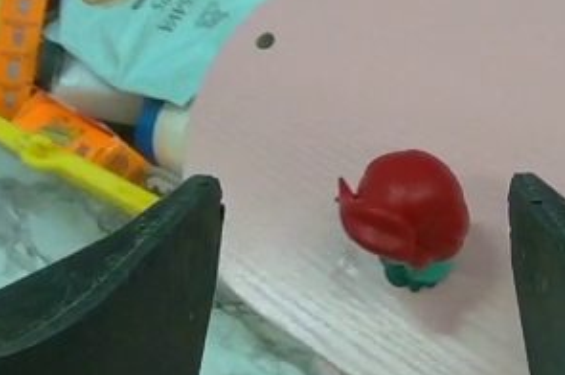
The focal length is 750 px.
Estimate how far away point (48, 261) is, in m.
0.691
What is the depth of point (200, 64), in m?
0.610
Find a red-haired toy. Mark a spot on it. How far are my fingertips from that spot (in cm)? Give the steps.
Where the fingertips would meet: at (363, 189), depth ≈ 14.9 cm
Red-haired toy: at (408, 215), depth ≈ 20.4 cm
Forward = object depth - fingertip depth = 20.4 - 14.9 = 5.5 cm
Right of the fingertips ≈ 1.0 cm
Down from the fingertips ≈ 1.4 cm
Straight-line distance = sqrt(forward^2 + right^2 + down^2) = sqrt(5.5^2 + 1.0^2 + 1.4^2) = 5.8 cm
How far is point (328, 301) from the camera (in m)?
0.247
